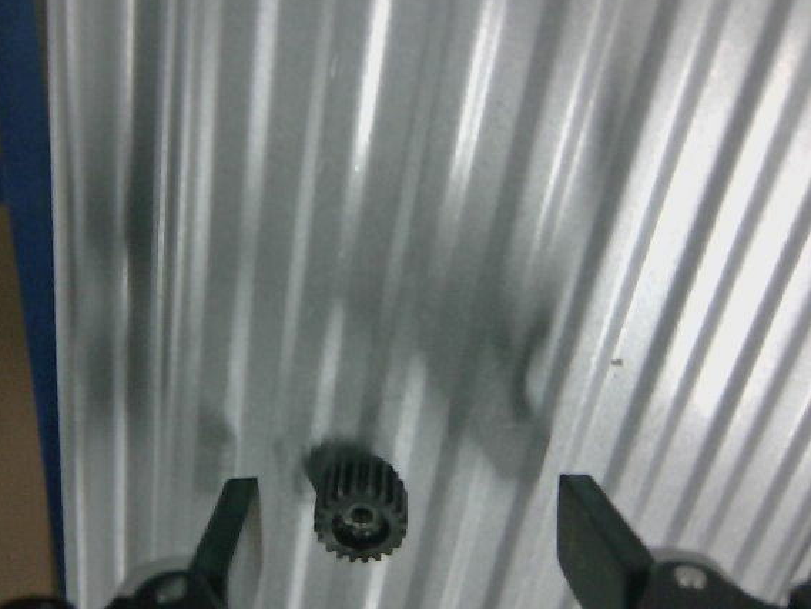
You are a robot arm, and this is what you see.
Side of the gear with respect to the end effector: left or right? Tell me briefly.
The gear? left.
